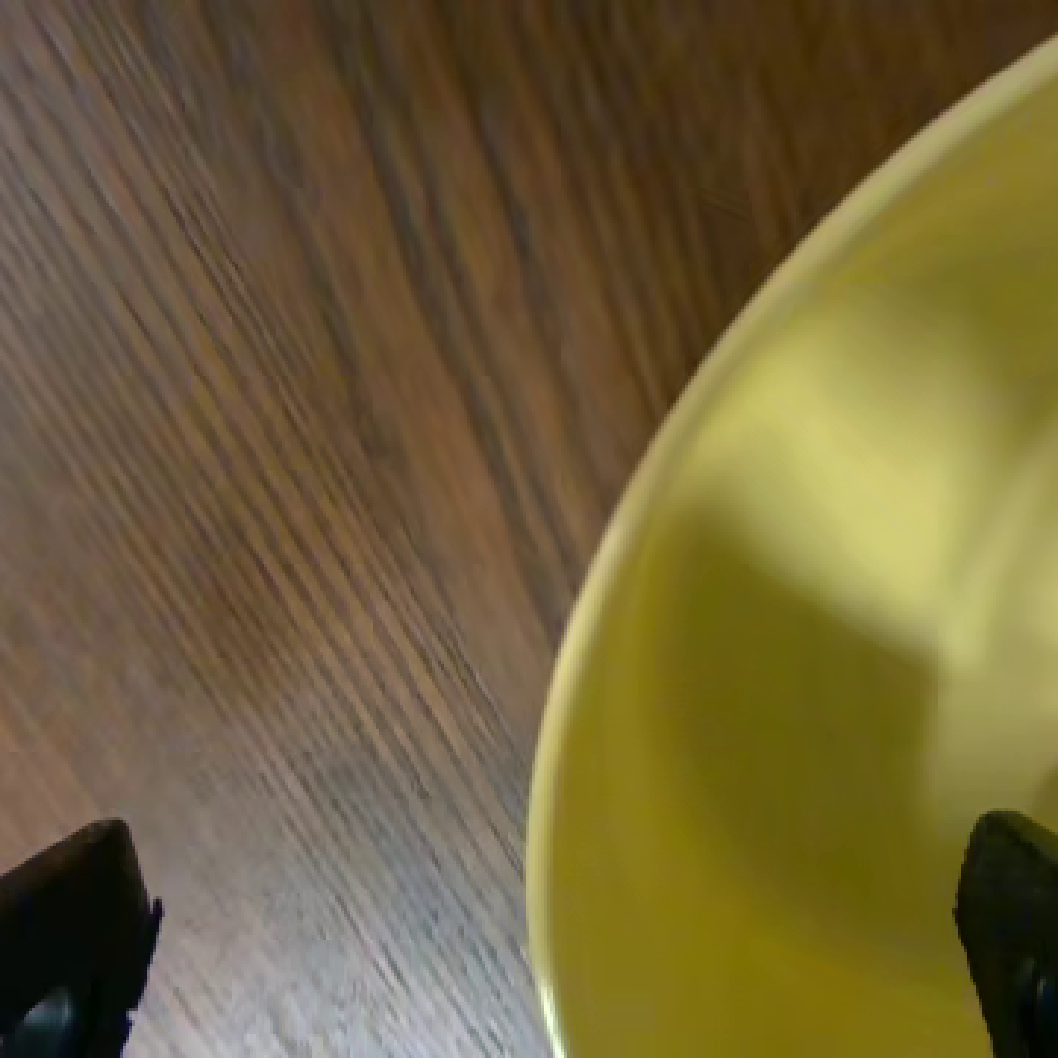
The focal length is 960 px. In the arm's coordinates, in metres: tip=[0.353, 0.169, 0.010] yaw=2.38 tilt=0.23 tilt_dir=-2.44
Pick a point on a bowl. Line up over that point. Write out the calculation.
Bowl: at (1047, 556)
Going straight down, the gripper lands at: (554, 778)
Offset right in the picture ≈ 0.054 m
Offset up in the picture ≈ 0.029 m
Picture right, in the arm's axes = (cos(yaw), sin(yaw)) = (cos(2.38), sin(2.38)) = (-0.724, 0.690)
Picture up, in the arm's axes = (-sin(yaw), cos(yaw)) = (-0.690, -0.724)
Move = offset right * picture right + offset up * picture up = 0.054 * (-0.724, 0.690) + 0.029 * (-0.690, -0.724) = (-0.059, 0.016) m
Target = tip + move = (0.353, 0.169) + (-0.059, 0.016) = (0.294, 0.185) m
Distance to move = sqrt((-0.059)^2 + 0.016^2) = 0.061 m
Lined up already (within 0.02 m)? 0.061 >= 0.02, so no
